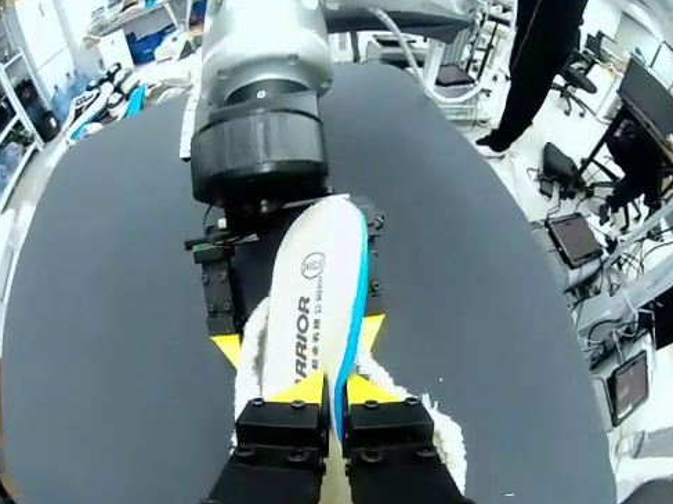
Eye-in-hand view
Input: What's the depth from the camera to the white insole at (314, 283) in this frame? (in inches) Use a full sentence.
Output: Seen from the camera, the white insole at (314, 283) lies at a depth of 4.9 in.
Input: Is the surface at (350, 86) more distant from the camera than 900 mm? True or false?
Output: False
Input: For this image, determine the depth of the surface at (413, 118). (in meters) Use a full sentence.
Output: Looking through the camera, the surface at (413, 118) is about 0.356 m away.
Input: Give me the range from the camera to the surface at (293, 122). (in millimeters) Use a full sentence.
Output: From the lens, the surface at (293, 122) is about 110 mm away.
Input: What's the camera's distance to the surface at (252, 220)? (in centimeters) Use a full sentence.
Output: The camera sees the surface at (252, 220) at a depth of 18.2 cm.
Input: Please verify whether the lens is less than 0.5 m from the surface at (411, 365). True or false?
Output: True
